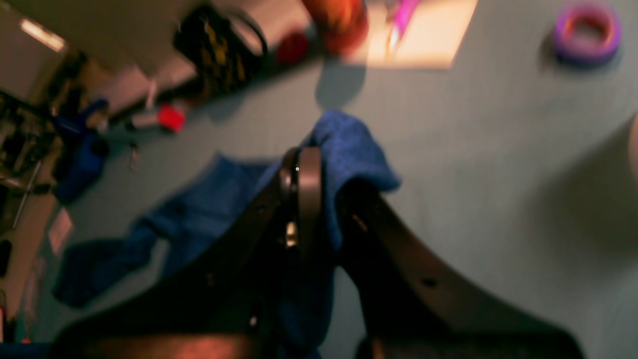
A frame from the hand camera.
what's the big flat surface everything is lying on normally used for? putting things on
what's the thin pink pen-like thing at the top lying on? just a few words a pale beige sheet
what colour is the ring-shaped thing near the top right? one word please purple
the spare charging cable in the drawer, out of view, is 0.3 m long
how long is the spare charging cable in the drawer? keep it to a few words 0.3 m
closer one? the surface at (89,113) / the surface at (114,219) surface at (114,219)
